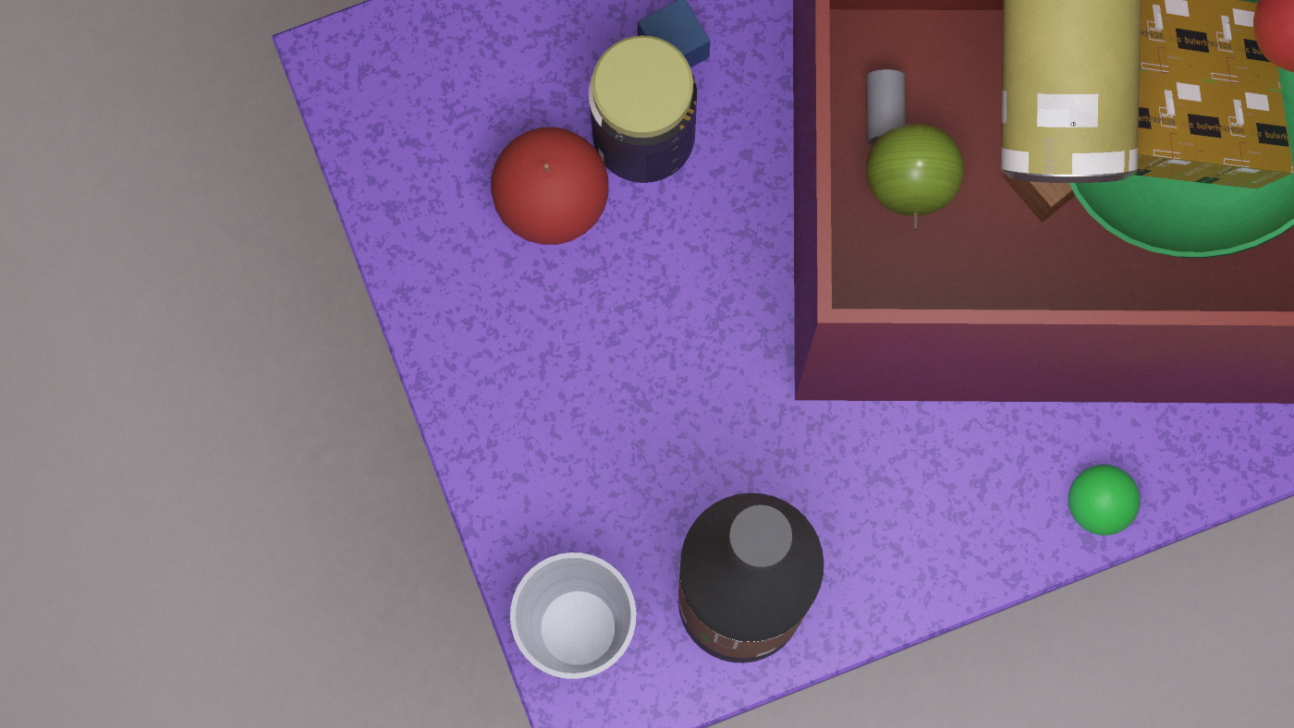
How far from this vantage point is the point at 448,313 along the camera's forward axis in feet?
4.813

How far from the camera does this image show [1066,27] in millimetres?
1251

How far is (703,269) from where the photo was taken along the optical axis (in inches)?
57.94

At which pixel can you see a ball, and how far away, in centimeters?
(1104,500), 139.8 centimeters

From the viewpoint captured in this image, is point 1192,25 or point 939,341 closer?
point 939,341

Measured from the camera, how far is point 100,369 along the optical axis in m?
2.135

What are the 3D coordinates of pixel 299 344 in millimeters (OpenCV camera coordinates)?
(-314, -18, 2139)

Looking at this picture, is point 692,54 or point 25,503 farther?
point 25,503

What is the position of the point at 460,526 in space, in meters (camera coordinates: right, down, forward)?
(-0.113, 0.099, 1.440)

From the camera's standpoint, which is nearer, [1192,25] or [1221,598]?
[1192,25]

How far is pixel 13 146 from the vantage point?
217.8 cm

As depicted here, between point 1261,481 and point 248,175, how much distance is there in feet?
3.503

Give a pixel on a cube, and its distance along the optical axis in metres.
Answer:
(677,30), 1.468 metres

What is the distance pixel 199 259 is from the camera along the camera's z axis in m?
2.155

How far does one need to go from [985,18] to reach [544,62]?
0.922ft

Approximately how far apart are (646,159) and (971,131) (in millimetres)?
214

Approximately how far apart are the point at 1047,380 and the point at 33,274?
1108 mm

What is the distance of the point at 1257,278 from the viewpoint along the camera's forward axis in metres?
1.465

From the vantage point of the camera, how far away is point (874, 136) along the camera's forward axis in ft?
4.800
